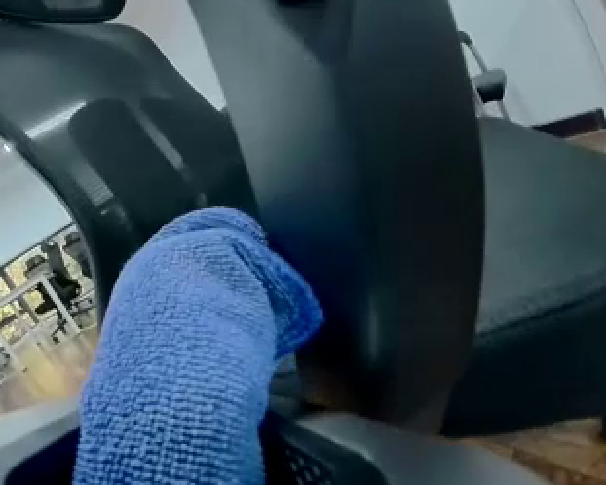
Tell me how far it is between the surface at (227, 285) and the surface at (20, 223). (in inches) Answer in JSON.
=> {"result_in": 206.1}
Order the surface at (113, 207) and the surface at (195, 277) by distance to the camera: which is closest? Answer in JSON.
=> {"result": "surface at (195, 277)"}
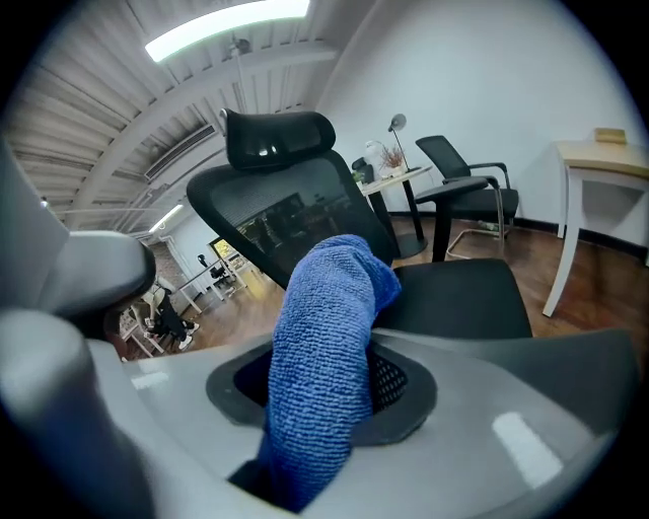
Tell me how far it is between the surface at (246, 214) and the surface at (253, 334). (in inches) Answer in JSON.
=> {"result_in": 62.4}
Order the surface at (362, 286) and the surface at (404, 249) by distance to the camera: which is closest? Answer in JSON.
=> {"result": "surface at (362, 286)"}
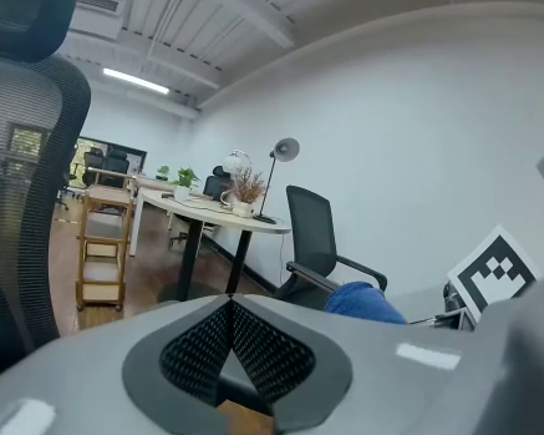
Tell me how far it is between the surface at (273, 72) and the surface at (298, 236). (in inches) Answer in JSON.
=> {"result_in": 89.9}
Order the surface at (189, 121) and the surface at (121, 81) by distance to the camera: which is closest? Answer in JSON.
=> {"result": "surface at (121, 81)"}
